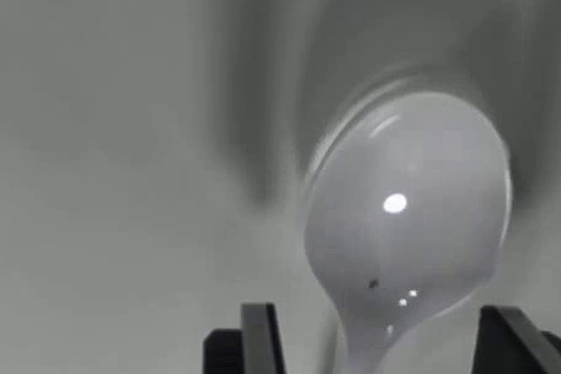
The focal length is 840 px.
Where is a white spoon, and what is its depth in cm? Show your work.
Pixel: (409, 170)
Edge pixels: (313, 270), (498, 260)
Size in the image = sqrt((498 - 313)**2 + (270 - 260)**2) = 185 px
Actual size ~ 3.7 cm
Depth = focal length * actual size / size in the image = 840 * 3.7 / 185 = 16.8 cm
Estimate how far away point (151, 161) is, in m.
0.177
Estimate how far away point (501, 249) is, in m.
0.170
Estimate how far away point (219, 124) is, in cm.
17.2
